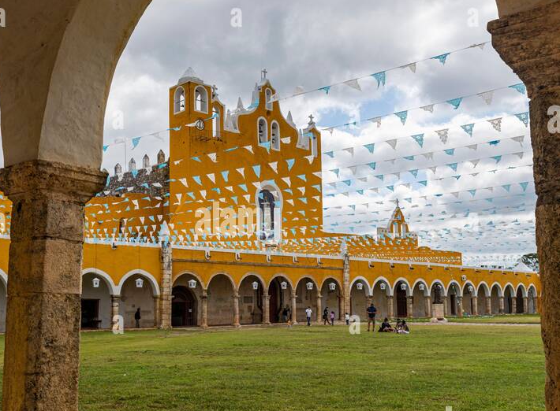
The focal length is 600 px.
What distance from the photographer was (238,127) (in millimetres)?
26690

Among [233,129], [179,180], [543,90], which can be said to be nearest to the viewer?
[543,90]

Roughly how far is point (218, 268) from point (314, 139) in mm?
10458

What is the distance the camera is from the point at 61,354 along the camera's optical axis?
270 cm

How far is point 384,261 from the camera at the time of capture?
31.5 m

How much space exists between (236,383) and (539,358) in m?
5.66

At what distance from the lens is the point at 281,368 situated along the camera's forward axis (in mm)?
9304

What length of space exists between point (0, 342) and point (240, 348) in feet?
22.1

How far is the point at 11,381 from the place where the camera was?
266 centimetres

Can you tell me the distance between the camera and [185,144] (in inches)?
939

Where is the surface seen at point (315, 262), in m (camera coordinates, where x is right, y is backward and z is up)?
(1.64, -28.17, -2.71)

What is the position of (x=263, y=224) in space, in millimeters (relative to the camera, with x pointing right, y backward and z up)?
(-831, -28253, -909)

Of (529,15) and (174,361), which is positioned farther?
(174,361)

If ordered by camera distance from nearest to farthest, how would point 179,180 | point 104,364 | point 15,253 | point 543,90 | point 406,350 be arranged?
1. point 543,90
2. point 15,253
3. point 104,364
4. point 406,350
5. point 179,180

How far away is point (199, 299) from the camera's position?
23.8 meters

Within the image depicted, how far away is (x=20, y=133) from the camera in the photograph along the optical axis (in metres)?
2.93

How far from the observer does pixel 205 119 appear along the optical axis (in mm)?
23632

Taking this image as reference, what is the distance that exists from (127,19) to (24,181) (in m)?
0.95

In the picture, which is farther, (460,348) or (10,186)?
(460,348)

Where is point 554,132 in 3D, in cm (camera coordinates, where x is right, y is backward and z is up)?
(69, -160, 18)

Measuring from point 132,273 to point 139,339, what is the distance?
555 centimetres

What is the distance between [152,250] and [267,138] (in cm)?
871
